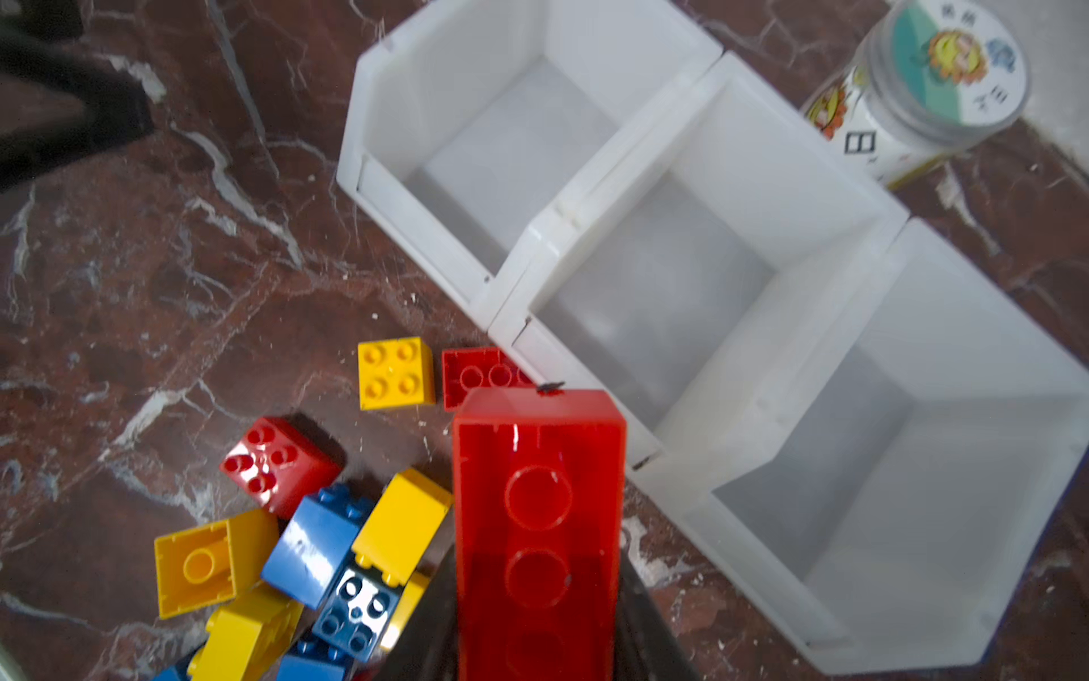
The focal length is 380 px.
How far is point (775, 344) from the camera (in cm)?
18.5
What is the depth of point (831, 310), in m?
0.18
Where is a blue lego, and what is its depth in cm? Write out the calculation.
Location: (312, 551)
Opposite edges: (288, 523), (348, 559)
Size in the image = sqrt((348 - 288)**2 + (559 - 523)**2) = 70 px
Real size ~ 3.3 cm
Depth = focal length * real size / size in the image = 380 * 3.3 / 70 = 17.9 cm
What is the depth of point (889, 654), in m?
0.17
